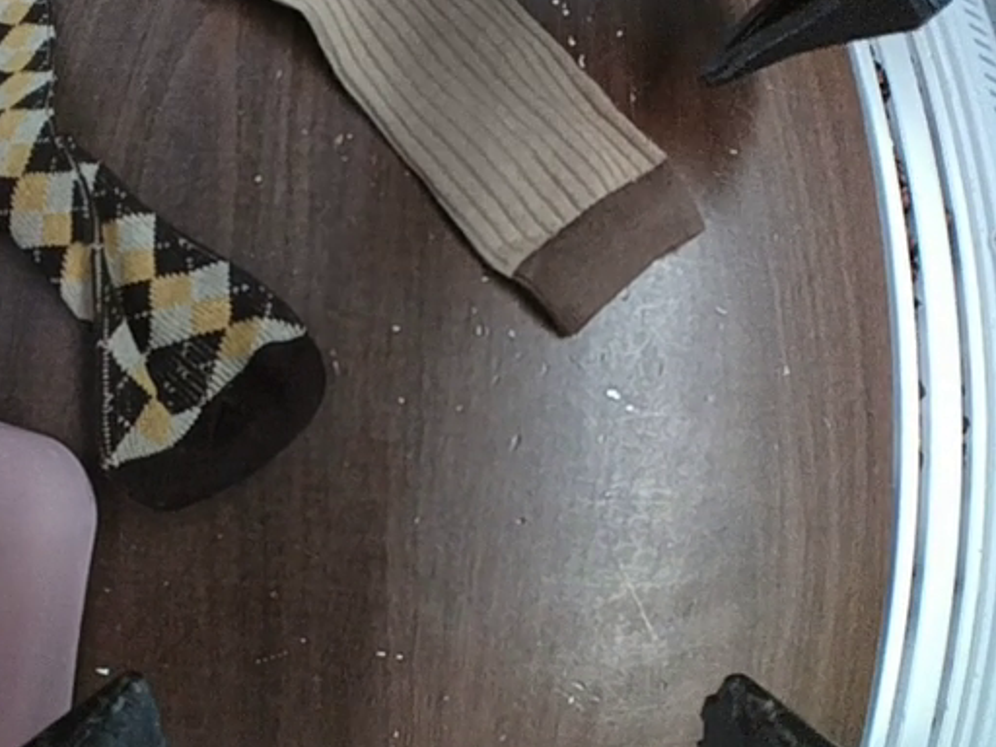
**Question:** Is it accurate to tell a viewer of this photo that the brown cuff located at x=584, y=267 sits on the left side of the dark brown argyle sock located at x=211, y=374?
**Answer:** No

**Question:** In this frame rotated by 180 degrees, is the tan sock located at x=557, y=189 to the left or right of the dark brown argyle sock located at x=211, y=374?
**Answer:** Left

